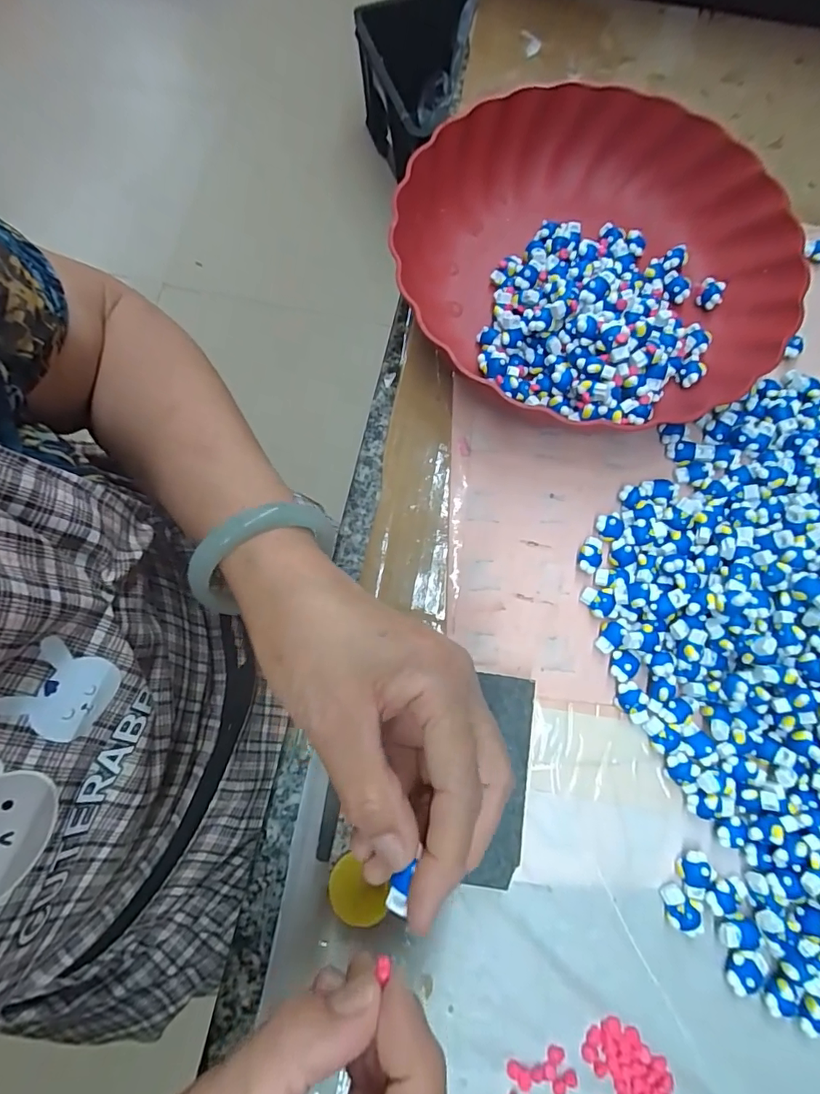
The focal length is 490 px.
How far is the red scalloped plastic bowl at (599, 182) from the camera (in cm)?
32.7
